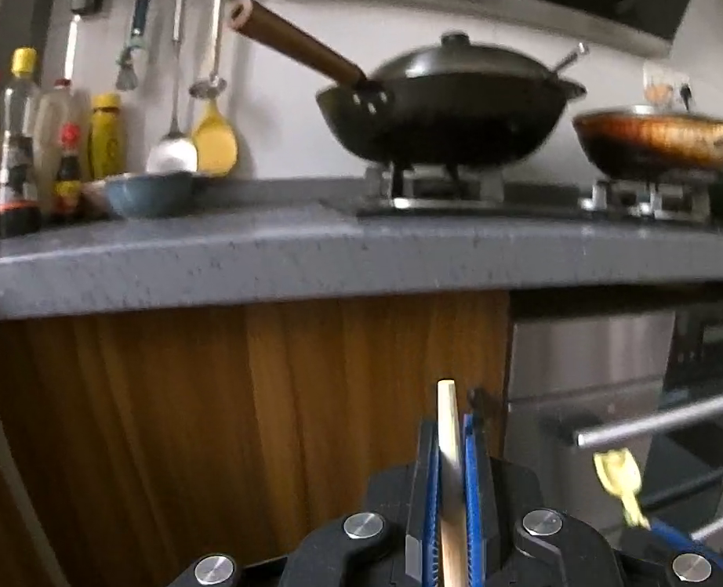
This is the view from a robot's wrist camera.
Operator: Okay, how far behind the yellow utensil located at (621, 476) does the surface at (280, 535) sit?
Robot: 7.7 inches
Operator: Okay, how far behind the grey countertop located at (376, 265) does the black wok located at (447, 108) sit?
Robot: 7.3 inches
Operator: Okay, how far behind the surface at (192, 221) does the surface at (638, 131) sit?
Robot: 6.2 inches
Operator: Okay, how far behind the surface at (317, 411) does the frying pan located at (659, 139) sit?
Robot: 8.8 inches
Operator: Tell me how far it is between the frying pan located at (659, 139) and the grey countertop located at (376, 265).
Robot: 21.9 inches
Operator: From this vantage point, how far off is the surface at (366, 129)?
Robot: 22.7 inches
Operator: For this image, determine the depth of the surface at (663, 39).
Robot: 34.4 inches
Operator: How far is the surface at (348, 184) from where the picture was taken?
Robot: 35.5 inches
